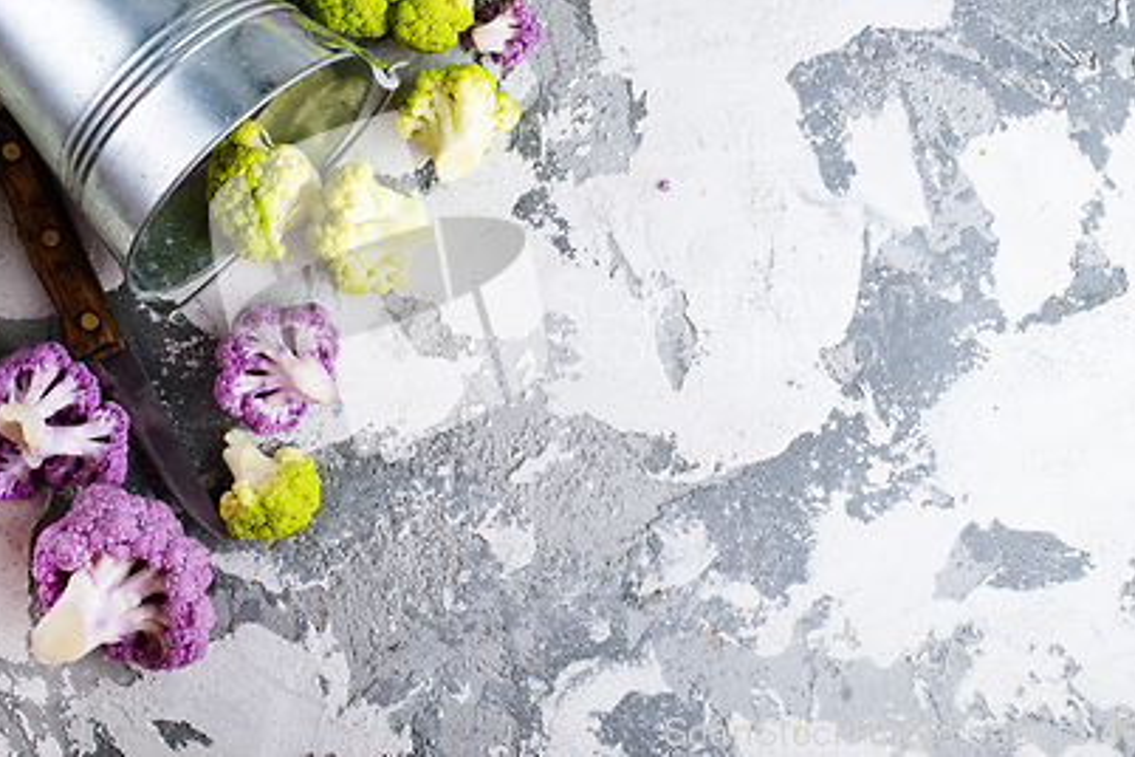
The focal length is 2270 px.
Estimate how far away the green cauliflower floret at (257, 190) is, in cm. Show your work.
Edge pixels: (292, 144), (233, 252)
Physical size: about 4.9 cm
Size in the image = sqrt((292 - 233)^2 + (252 - 144)^2) = 123 px
Distance from the camera = focal length * physical size / size in the image = 2270 * 4.9 / 123 = 90.4 cm
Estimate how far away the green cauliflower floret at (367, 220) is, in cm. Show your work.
Edge pixels: (310, 205), (407, 272)
Physical size: about 4.7 cm
Size in the image = sqrt((407 - 310)^2 + (272 - 205)^2) = 118 px
Distance from the camera = focal length * physical size / size in the image = 2270 * 4.7 / 118 = 90.4 cm
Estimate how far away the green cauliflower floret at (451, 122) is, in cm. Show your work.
Edge pixels: (405, 138), (485, 67)
Physical size: about 4.3 cm
Size in the image = sqrt((485 - 405)^2 + (138 - 67)^2) = 107 px
Distance from the camera = focal length * physical size / size in the image = 2270 * 4.3 / 107 = 91.2 cm
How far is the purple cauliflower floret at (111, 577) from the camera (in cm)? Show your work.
Edge pixels: (31, 575), (212, 575)
Physical size: about 7.1 cm
Size in the image = 212 - 31 = 181 px
Distance from the camera = focal length * physical size / size in the image = 2270 * 7.1 / 181 = 89.0 cm
